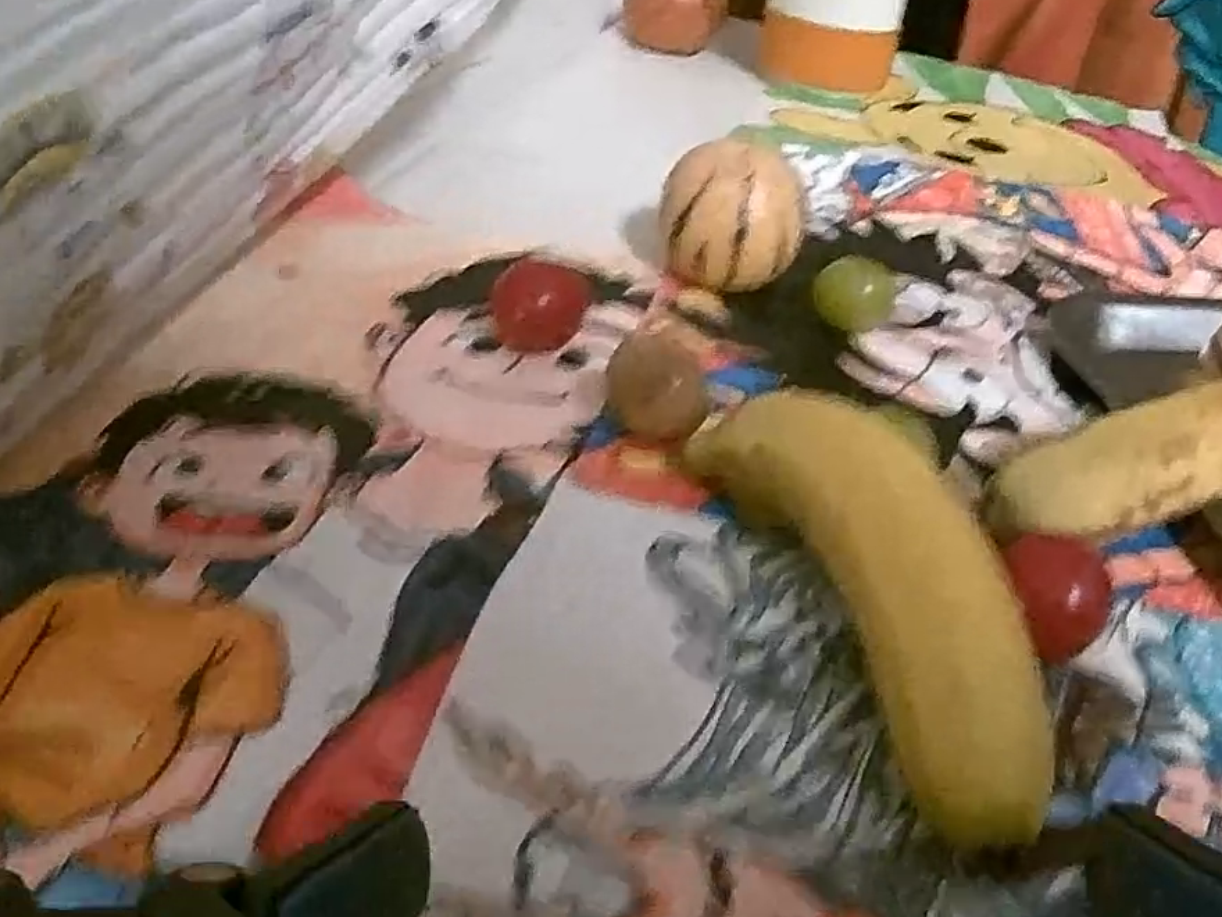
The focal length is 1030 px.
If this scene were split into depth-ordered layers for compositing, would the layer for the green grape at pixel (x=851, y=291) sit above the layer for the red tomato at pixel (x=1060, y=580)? No.
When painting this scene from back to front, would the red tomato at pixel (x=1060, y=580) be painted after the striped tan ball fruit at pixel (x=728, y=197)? Yes.
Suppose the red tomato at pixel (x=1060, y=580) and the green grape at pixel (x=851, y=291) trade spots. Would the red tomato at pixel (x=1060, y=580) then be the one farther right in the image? No.
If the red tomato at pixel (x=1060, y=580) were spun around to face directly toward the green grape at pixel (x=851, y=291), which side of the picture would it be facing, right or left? Left.
